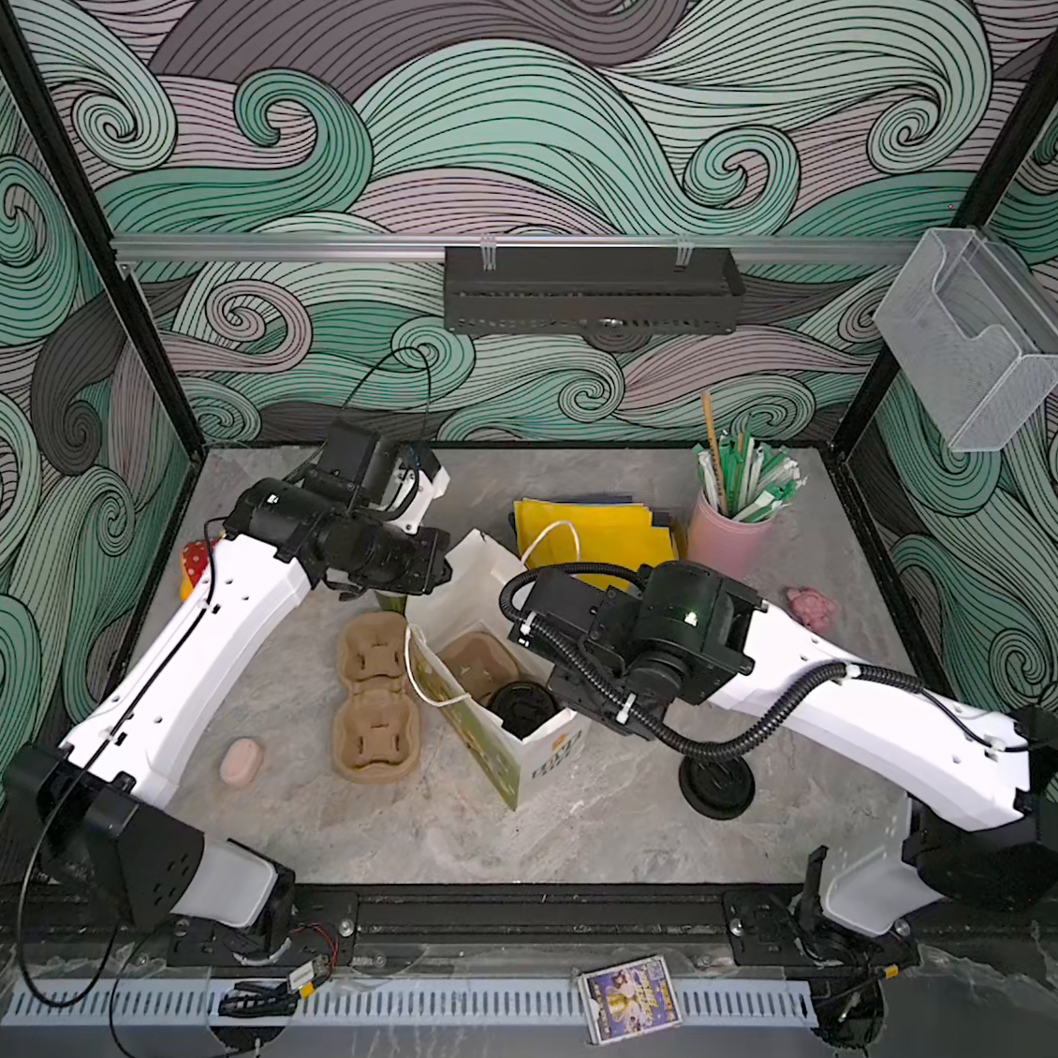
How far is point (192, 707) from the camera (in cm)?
44.3
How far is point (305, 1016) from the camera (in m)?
0.703
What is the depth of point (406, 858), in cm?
80.0
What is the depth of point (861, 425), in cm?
120.6
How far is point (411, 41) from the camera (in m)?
0.793
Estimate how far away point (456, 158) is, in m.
0.895
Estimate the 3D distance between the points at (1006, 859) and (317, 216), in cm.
98.0
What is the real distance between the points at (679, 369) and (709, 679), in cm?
82.9
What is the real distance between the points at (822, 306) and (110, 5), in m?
1.028
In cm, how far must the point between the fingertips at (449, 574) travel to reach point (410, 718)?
22.0
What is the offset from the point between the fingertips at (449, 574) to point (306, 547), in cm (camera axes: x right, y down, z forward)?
-9.1, -4.8, -25.1
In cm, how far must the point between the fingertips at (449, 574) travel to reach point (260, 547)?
29.0
